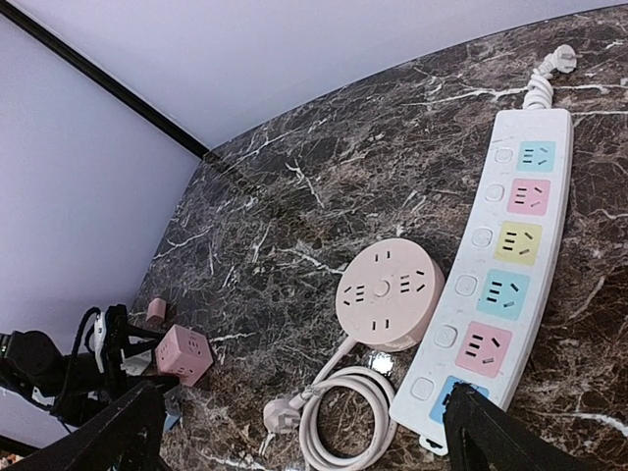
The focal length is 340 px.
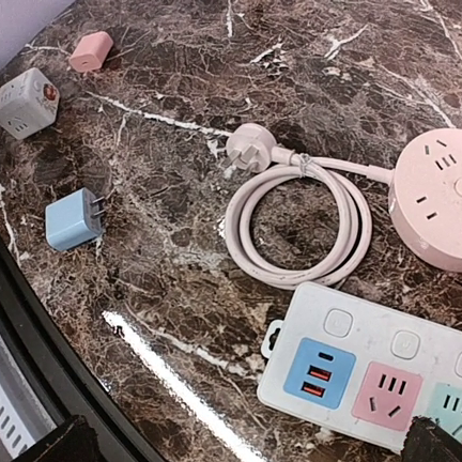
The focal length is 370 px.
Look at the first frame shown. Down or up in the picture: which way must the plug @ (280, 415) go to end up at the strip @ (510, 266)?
up
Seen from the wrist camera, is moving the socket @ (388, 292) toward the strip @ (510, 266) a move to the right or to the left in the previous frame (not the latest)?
right
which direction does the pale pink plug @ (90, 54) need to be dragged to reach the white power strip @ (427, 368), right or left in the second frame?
right
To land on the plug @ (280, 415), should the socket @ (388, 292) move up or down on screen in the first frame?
down
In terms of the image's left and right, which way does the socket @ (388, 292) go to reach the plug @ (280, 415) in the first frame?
left
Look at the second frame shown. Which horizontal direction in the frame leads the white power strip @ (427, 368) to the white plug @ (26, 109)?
left
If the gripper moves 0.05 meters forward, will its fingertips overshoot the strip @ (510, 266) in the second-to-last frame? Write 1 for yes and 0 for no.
0
